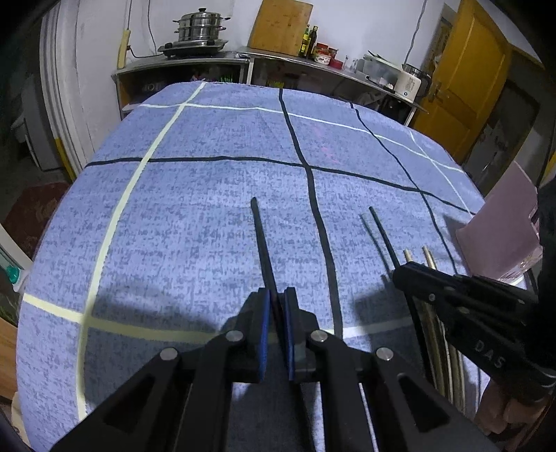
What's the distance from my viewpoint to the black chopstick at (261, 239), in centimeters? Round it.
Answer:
Approximately 15 cm
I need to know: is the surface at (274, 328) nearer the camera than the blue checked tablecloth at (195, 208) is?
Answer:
Yep
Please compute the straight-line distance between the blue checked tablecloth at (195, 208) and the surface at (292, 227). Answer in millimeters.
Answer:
Approximately 74 mm
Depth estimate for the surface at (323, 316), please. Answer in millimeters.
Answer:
Approximately 125 mm
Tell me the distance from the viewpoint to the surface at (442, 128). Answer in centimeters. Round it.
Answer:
Approximately 108 cm
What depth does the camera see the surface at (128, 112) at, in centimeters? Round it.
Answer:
Approximately 83 cm
